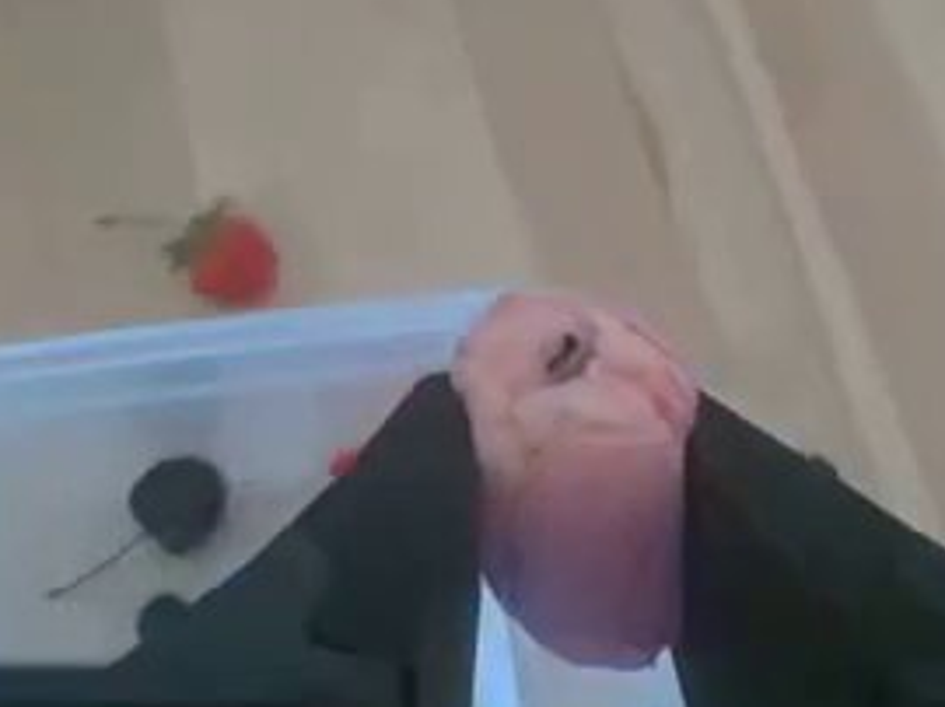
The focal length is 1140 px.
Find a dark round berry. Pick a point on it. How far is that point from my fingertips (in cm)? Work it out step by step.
Where the fingertips would meet: at (580, 460), depth ≈ 10.9 cm
Dark round berry: at (176, 498), depth ≈ 31.2 cm
Forward = object depth - fingertip depth = 31.2 - 10.9 = 20.3 cm
Right of the fingertips ≈ -9.1 cm
Down from the fingertips ≈ 4.5 cm
Straight-line distance = √(forward² + right² + down²) = √(20.3² + (-9.1)² + 4.5²) = 22.7 cm
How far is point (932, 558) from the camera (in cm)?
7.0
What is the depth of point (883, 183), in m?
0.357
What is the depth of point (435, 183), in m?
0.353
